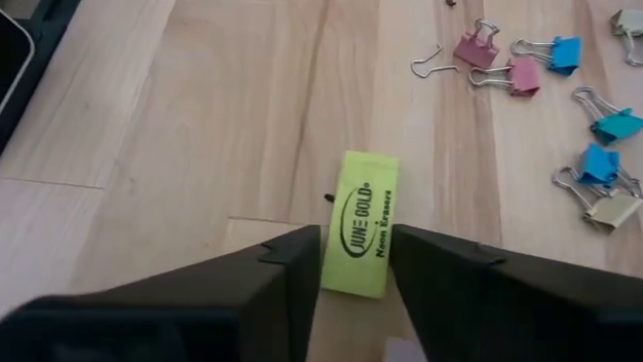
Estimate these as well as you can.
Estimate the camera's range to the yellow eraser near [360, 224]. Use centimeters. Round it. 11 cm
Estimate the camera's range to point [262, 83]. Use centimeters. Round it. 13 cm
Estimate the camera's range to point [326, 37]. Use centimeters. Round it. 13 cm
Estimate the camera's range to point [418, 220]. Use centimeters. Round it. 11 cm
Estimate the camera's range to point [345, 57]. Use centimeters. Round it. 13 cm
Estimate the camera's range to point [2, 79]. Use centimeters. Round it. 12 cm
